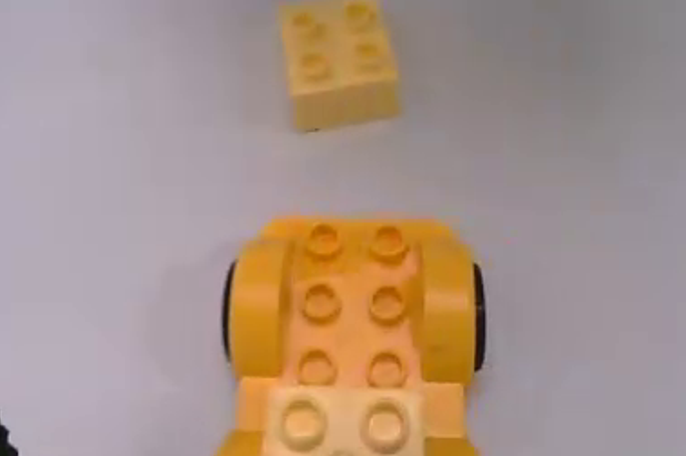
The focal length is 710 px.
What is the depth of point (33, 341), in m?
0.190
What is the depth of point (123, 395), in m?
0.181
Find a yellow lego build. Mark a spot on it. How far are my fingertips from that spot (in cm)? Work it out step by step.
Where the fingertips would meet: at (348, 449), depth ~ 9.5 cm
Yellow lego build: at (339, 55), depth ~ 21.1 cm
Ahead = object depth - fingertip depth = 21.1 - 9.5 = 11.6 cm
Right of the fingertips ~ -0.2 cm
Down from the fingertips ~ -7.6 cm
Straight-line distance = sqrt(ahead**2 + right**2 + down**2) = sqrt(11.6**2 + (-0.2)**2 + (-7.6)**2) = 13.9 cm
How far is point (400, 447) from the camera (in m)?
0.134
